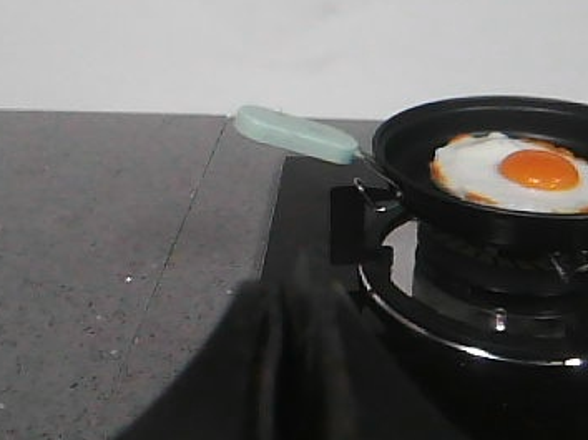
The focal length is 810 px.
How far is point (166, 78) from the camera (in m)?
0.74
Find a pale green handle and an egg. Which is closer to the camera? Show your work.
Pale green handle: at (316, 140), depth ≈ 40.7 cm
Egg: at (497, 170), depth ≈ 45.2 cm
Depths: 40.7 < 45.2
Closer to the camera: pale green handle
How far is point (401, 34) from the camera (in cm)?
71.3
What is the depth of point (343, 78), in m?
0.73
